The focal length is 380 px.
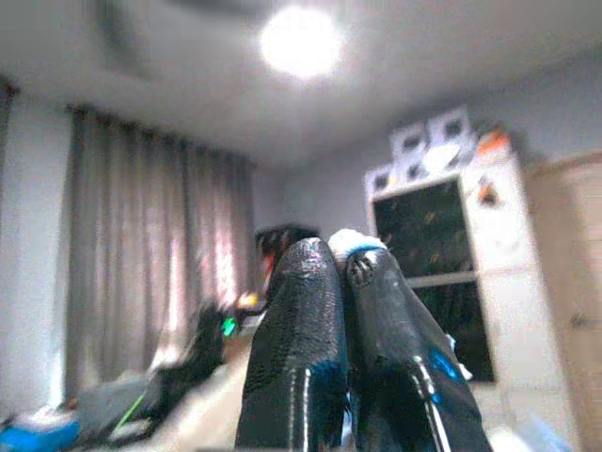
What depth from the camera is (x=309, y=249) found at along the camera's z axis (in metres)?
0.08

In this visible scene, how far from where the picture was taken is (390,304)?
0.07 metres

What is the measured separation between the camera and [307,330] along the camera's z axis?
0.208 feet

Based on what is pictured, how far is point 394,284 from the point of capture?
0.07m

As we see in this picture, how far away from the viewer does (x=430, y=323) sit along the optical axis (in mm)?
69

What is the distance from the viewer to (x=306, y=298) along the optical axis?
6.8 cm

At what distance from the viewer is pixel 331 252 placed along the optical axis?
0.08m

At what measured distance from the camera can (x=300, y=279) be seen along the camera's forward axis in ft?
0.23

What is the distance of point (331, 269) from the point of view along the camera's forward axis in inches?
2.96
